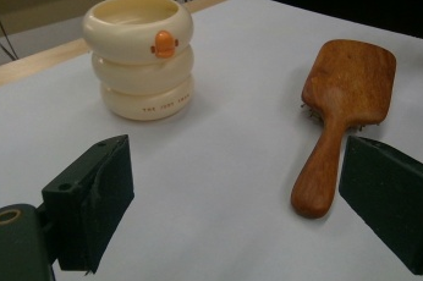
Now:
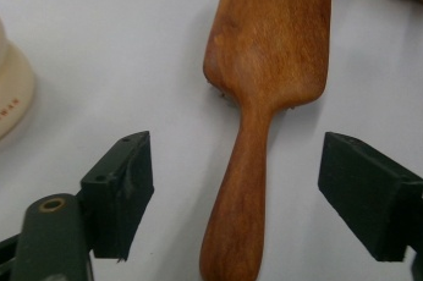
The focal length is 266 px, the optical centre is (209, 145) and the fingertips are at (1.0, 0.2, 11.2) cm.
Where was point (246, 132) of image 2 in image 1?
[328, 131]
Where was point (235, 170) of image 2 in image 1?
[319, 149]
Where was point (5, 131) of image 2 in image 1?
[174, 112]
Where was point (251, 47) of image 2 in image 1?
[336, 85]
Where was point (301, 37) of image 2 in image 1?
[371, 84]
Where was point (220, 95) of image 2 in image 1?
[308, 117]
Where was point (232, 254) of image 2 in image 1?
[315, 190]
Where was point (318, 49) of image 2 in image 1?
[383, 93]
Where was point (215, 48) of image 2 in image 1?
[311, 84]
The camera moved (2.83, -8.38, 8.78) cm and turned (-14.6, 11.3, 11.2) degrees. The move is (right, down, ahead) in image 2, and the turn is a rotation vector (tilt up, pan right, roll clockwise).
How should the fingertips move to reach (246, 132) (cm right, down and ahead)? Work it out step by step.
Match in image 1: (328, 131)
Lens distortion: small
Without the rotation = (328, 131) rotated by (14.6, -11.3, -11.2) degrees = (263, 46)
Parallax in y = 46 - 132 = -86 px
Pixels from centre = 46 - 145 = -99 px
Depth = (focal length * move down - pixels from centre * move ahead) / parallax = (266 * (-8.38) - (-99) * 8.78) / (-86) = (-2229.08 - (-869.22)) / (-86) = -1359.86 / (-86) = 15.8 cm
Right of the camera = (x - centre x) * depth / focal length = (246 - 209) * 15.8 / 266 = 2.2 cm
Down from the camera = (y - centre y) * depth / focal length = (132 - 145) * 15.8 / 266 = -0.8 cm
Offset = (right, down, depth) - fingertips = (2.2, -0.8, 15.8) - (1.0, 0.2, 11.2) = (1.2, -1.0, 4.6) cm
If I closed now, would that point be between the fingertips? no
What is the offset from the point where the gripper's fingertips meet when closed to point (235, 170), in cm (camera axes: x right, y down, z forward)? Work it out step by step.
Match in image 1: (319, 149)
Lens distortion: small
Without the rotation = (319, 149) rotated by (14.6, -11.3, -11.2) degrees = (257, 66)
Parallax in y = 66 - 170 = -104 px
Pixels from centre = 66 - 145 = -79 px
Depth = (focal length * move down - pixels from centre * move ahead) / parallax = (266 * (-8.38) - (-79) * 8.78) / (-104) = (-2229.08 - (-693.62)) / (-104) = -1535.46 / (-104) = 14.8 cm
Right of the camera = (x - centre x) * depth / focal length = (235 - 209) * 14.8 / 266 = 1.4 cm
Down from the camera = (y - centre y) * depth / focal length = (170 - 145) * 14.8 / 266 = 1.4 cm
Offset = (right, down, depth) - fingertips = (1.4, 1.4, 14.8) - (1.0, 0.2, 11.2) = (0.4, 1.2, 3.6) cm
If I closed now, would that point be between the fingertips? no
